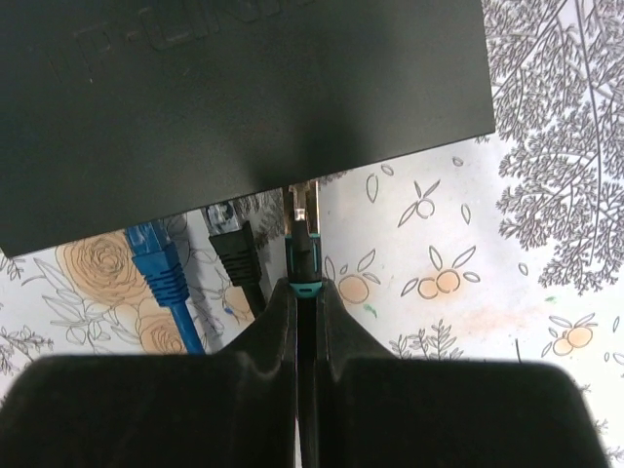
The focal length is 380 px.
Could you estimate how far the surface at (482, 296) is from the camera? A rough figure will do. The camera sees the surface at (482, 296) at a depth of 15 cm.
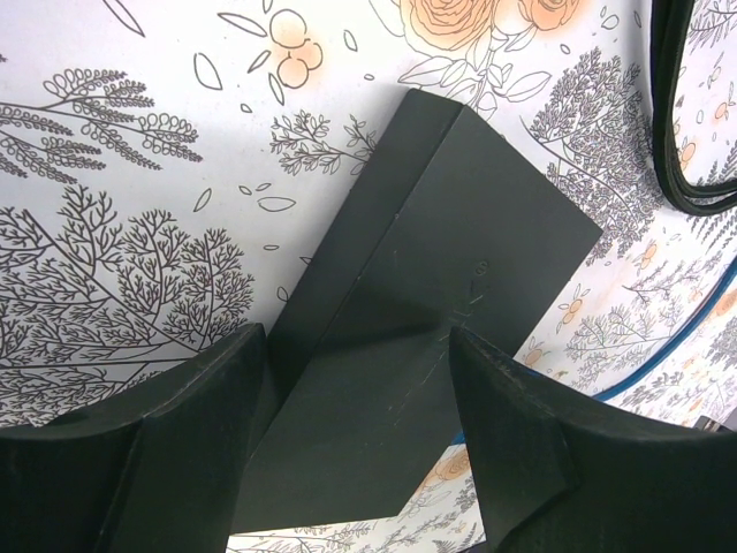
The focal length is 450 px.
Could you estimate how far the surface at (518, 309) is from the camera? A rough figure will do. The camera sees the surface at (518, 309) at a depth of 17 cm.
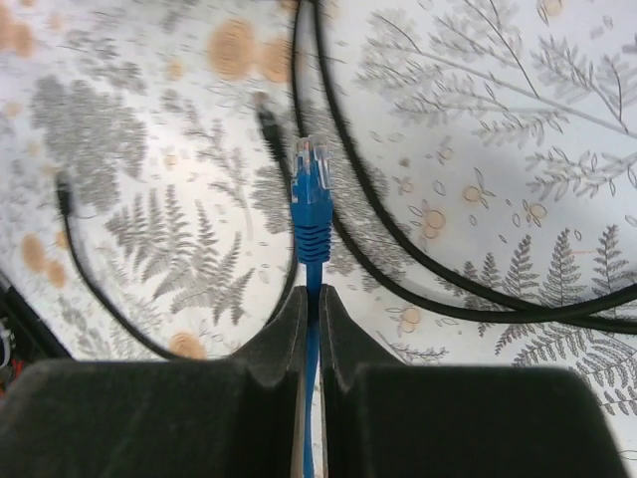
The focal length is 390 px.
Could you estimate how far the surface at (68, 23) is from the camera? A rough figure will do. The camera sees the surface at (68, 23) at a depth of 33 cm.
